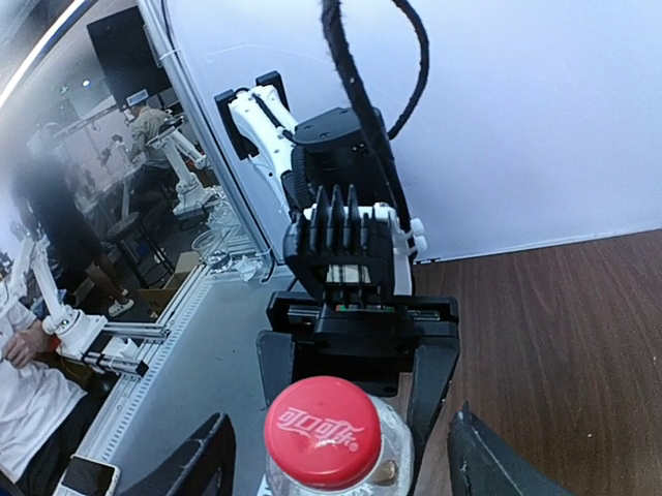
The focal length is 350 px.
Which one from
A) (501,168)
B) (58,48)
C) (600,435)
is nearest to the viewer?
(600,435)

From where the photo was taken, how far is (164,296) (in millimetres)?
1423

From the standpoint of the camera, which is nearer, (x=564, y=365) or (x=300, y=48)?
(x=564, y=365)

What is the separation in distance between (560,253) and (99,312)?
3264mm

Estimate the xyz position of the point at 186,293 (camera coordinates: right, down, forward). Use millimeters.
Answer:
(-387, 124, 848)

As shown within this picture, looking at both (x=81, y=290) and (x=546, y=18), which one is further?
(x=81, y=290)

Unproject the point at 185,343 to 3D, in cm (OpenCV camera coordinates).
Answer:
(-32.3, 20.9, 68.7)

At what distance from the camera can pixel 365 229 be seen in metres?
0.106

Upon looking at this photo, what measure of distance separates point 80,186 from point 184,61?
9.350ft

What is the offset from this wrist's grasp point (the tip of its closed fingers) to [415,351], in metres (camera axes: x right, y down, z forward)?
(0.034, -0.007, 0.059)

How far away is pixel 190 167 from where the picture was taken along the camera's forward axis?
1.247 meters

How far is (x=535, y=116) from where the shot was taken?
49.0cm

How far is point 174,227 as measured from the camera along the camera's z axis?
350.2 cm

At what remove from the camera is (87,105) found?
3.000 m

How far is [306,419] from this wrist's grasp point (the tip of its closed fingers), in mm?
20

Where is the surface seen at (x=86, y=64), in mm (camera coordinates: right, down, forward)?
(-2700, -1963, 2767)

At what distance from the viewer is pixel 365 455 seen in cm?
7.2

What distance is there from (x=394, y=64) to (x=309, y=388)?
0.533 metres

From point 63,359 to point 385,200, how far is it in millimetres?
1041

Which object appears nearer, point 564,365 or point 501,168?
point 564,365

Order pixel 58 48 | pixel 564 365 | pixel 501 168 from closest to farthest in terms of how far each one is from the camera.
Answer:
pixel 564 365, pixel 501 168, pixel 58 48

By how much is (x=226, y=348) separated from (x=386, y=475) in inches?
23.34

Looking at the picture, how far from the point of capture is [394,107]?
0.540 m

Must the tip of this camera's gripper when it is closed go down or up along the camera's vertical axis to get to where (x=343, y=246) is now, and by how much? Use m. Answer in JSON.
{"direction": "up", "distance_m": 0.054}

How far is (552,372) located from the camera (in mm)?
386

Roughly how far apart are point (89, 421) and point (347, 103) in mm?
946

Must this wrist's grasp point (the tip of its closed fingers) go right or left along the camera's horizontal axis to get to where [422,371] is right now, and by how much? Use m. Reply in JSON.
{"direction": "right", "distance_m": 0.036}
